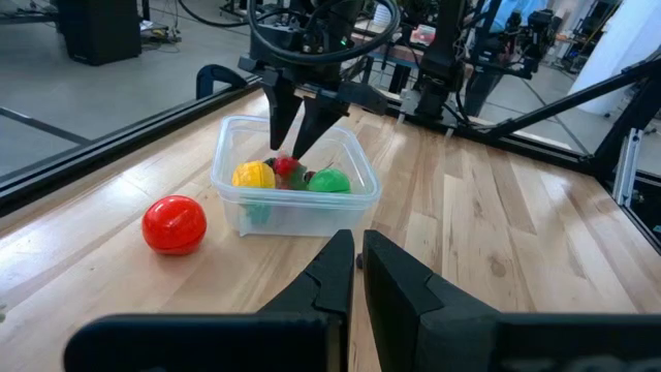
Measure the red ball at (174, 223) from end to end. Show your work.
True span ≈ 5.1 cm
Edges: (174, 195), (174, 254)
Span in pixels = 254 - 195 = 59 px
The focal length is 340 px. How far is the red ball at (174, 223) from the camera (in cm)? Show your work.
Depth = focal length × true span / span in pixels = 340 × 5.1 / 59 = 29.4 cm
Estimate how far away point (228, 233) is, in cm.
33.1
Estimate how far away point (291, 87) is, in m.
0.349
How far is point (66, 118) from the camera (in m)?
2.080
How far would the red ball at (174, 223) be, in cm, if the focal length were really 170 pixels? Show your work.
Depth = focal length × true span / span in pixels = 170 × 5.1 / 59 = 14.7 cm
